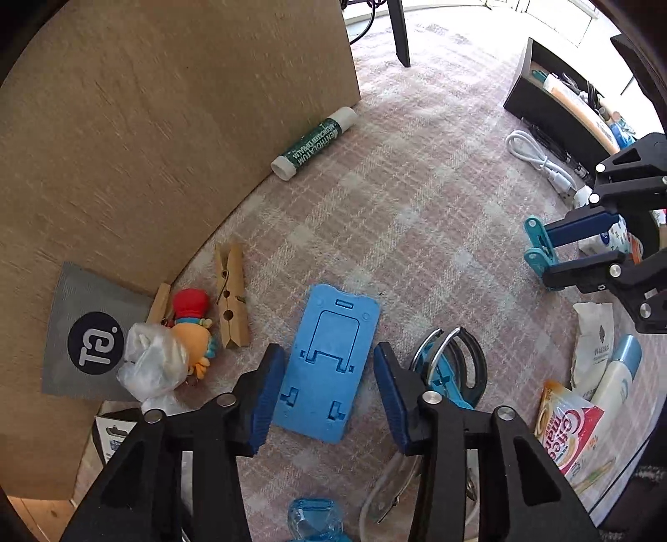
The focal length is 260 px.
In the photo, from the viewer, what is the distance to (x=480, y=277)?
0.129 metres

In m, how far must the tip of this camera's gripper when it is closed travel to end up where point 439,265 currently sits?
0.075

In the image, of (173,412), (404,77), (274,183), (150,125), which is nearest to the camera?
(150,125)

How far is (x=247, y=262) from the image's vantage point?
0.138 meters

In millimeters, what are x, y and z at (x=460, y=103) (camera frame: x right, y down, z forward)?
(116, -160, 163)

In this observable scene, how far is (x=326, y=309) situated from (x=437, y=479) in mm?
91

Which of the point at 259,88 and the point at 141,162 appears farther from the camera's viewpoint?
the point at 259,88

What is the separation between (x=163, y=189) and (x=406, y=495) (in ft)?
0.678

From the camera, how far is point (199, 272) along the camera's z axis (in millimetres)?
137

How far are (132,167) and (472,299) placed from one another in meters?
0.182

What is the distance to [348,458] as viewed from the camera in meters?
0.111

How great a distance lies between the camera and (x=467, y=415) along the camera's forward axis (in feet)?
0.223

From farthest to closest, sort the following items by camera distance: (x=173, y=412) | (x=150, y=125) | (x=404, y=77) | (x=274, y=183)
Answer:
1. (x=404, y=77)
2. (x=274, y=183)
3. (x=173, y=412)
4. (x=150, y=125)

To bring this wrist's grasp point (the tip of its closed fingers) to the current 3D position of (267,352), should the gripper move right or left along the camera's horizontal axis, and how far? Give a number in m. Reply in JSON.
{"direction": "left", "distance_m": 0.027}

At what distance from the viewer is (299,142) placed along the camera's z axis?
13.9 centimetres

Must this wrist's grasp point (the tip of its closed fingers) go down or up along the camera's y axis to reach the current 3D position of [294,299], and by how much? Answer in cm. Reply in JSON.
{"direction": "up", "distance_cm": 2.7}

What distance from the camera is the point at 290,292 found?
0.436ft

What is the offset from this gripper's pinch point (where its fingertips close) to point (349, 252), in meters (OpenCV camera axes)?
(0.011, -0.051, 0.006)

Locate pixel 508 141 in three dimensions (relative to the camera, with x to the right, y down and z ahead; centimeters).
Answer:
(14.2, -11.3, 14.3)

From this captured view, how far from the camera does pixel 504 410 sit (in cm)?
6.3

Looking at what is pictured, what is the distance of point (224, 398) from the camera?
7.6 cm

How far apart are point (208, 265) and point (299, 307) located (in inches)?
2.38

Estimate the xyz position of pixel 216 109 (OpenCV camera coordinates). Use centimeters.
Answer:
(-5.4, -8.3, 9.3)

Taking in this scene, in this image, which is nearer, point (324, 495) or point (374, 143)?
point (324, 495)

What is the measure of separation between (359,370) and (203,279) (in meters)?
0.099

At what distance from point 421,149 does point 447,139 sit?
0.027 meters
